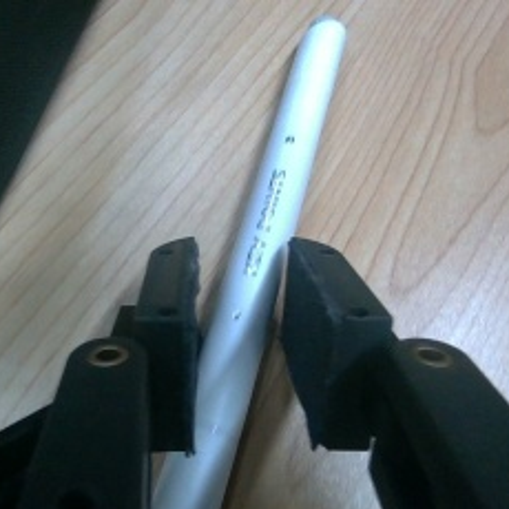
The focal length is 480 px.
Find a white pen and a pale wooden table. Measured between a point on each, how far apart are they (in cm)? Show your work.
White pen: pixel (282, 189), depth ≈ 11.8 cm
Pale wooden table: pixel (503, 167), depth ≈ 13.1 cm
Gap across the image ≈ 6.4 cm
Depth gap = 13.1 - 11.8 = 1.3 cm
Straight-line distance = sqrt(gap across the image^2 + depth gap^2) = sqrt(6.4^2 + 1.3^2) = 6.5 cm
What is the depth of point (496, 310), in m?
0.115
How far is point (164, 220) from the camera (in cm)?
12.3
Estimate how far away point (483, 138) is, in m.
0.134
